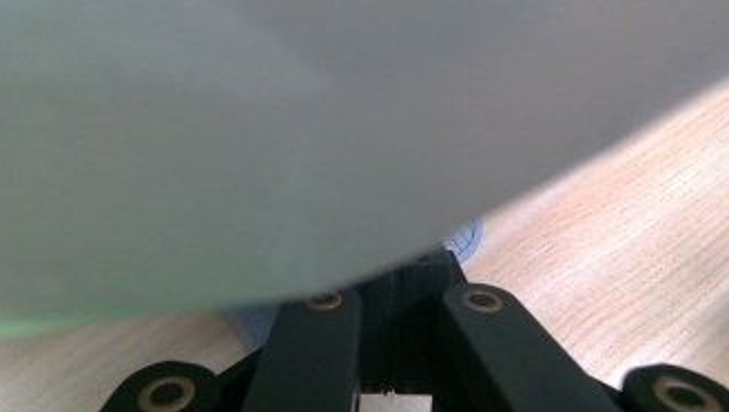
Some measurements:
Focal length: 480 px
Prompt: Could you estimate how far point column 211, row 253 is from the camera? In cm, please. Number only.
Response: 9.7

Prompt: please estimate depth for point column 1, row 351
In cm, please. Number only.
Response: 9.7

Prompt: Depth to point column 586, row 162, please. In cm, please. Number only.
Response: 16.9

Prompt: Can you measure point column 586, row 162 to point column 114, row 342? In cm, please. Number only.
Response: 15.3

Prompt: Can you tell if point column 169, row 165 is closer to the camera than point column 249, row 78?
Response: Yes.

